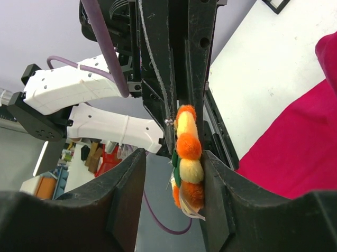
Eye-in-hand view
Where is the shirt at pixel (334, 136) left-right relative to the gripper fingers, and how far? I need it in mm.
Right by 233 millimeters.
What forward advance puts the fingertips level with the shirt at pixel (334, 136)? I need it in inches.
4.6 inches.
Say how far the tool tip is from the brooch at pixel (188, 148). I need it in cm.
3.0 centimeters.
